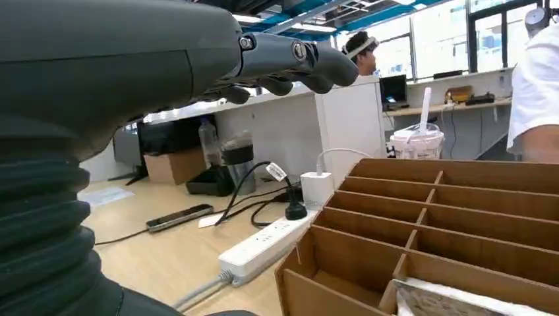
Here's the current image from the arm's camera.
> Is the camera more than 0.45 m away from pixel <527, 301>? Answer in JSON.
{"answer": false}
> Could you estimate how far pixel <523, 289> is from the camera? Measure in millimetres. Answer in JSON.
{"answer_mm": 180}
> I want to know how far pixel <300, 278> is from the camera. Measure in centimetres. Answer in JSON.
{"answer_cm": 25.0}
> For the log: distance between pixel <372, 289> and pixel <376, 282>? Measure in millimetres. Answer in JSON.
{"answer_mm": 13}
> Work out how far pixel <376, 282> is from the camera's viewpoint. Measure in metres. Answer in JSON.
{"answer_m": 0.267}
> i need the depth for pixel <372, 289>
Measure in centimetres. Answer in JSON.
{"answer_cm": 27.4}
